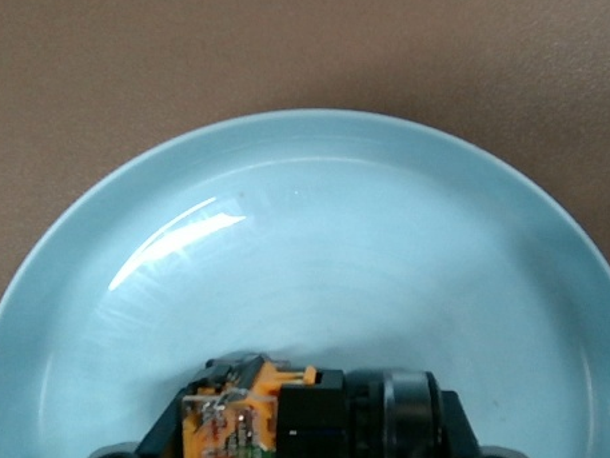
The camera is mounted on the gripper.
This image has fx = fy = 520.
The depth at the point at (x=333, y=0) is six inches.
The depth at the point at (x=198, y=144) is five inches.
Along the camera's viewing axis, the point at (x=561, y=434) is six inches out.
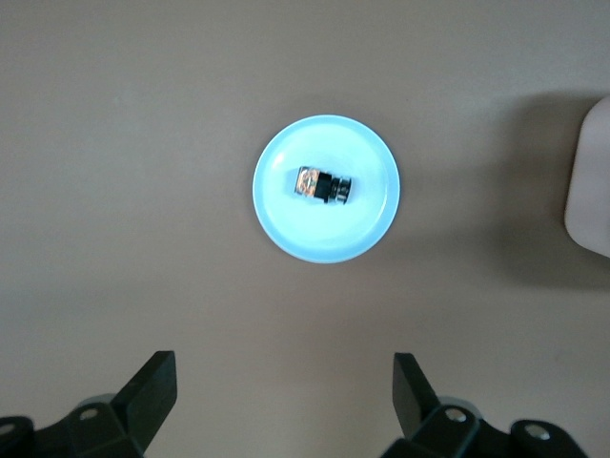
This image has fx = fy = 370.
The depth at the point at (x=568, y=322) is twenty inches.
The depth at the point at (x=535, y=238) is twenty inches.
Along the camera's viewing axis, the point at (x=403, y=40) is eighteen inches out.
